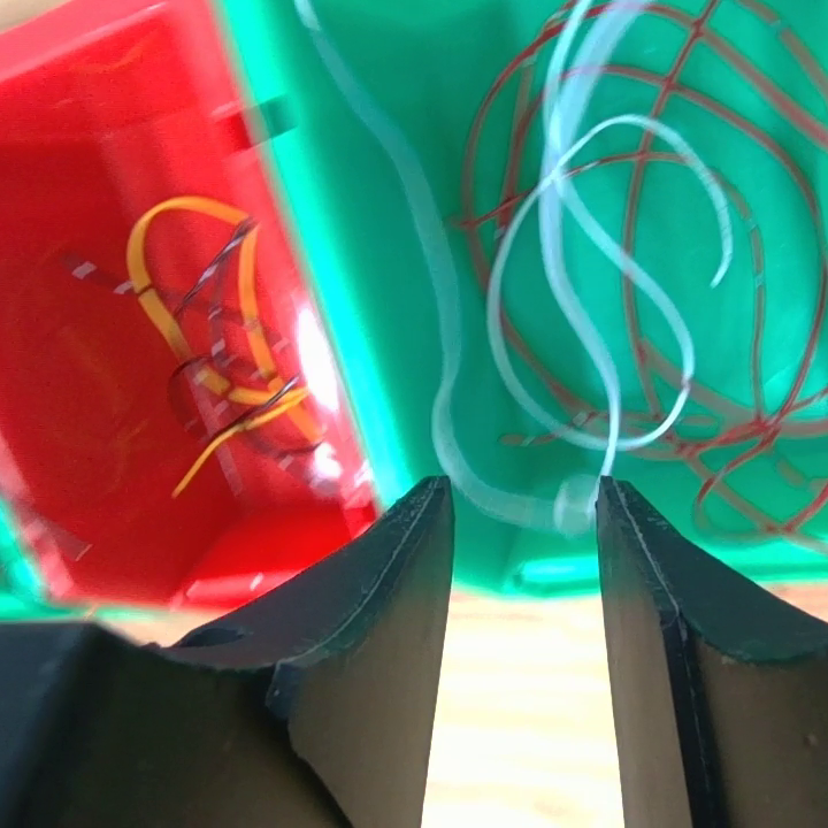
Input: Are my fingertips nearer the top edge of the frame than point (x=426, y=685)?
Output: Yes
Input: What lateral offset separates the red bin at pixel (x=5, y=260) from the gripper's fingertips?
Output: Left by 14.8 cm
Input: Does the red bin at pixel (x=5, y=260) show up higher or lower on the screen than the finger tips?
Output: Higher
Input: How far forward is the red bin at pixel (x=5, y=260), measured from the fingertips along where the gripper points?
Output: ~8.5 cm
